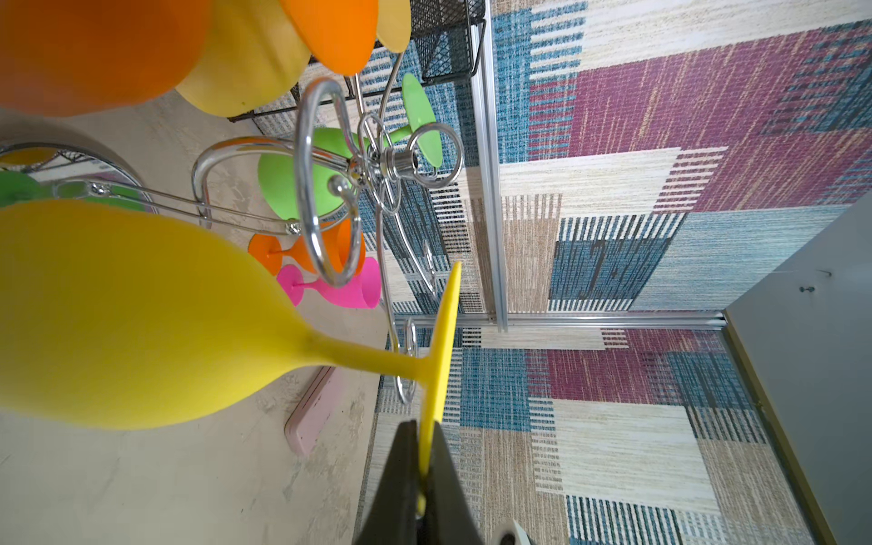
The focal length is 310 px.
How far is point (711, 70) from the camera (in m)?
0.385
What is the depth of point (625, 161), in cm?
49.9
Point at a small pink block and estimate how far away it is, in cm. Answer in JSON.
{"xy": [307, 421], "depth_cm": 55.0}
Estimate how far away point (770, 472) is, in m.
0.645
